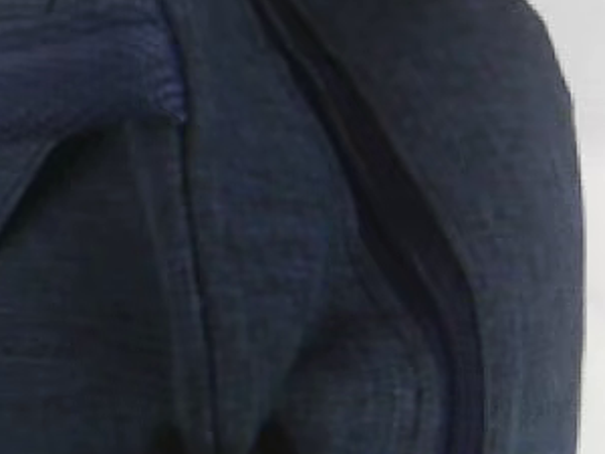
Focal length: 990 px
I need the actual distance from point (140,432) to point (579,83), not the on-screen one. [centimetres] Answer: about 43.2 centimetres
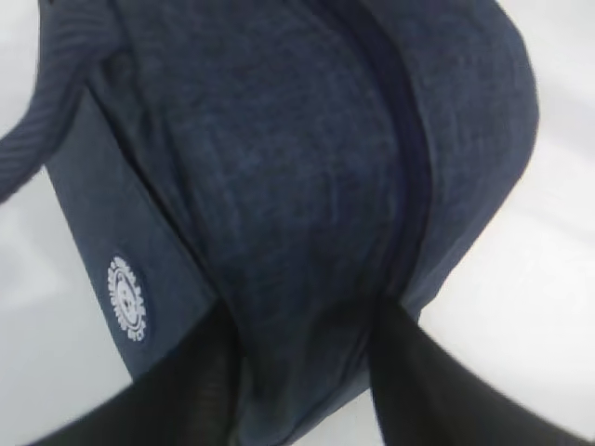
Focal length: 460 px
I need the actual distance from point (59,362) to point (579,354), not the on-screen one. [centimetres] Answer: about 28.9 centimetres
